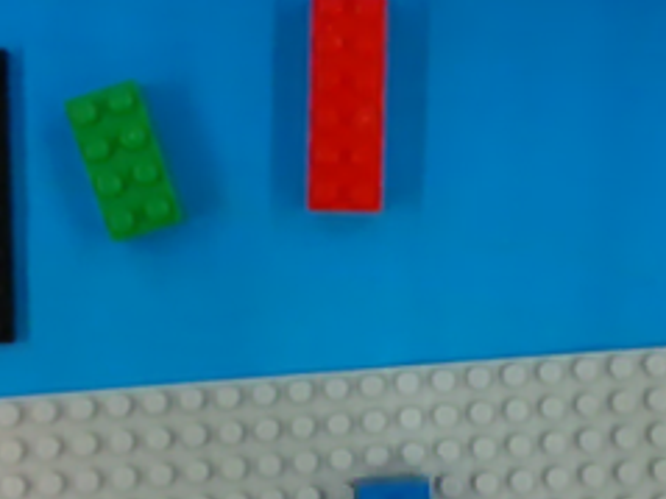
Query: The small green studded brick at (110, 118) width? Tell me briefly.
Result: The small green studded brick at (110, 118): about 1.5 cm.
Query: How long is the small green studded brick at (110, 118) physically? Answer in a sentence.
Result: I'd guess 3.1 cm.
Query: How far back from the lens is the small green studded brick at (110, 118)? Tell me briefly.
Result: Roughly 27.0 cm.
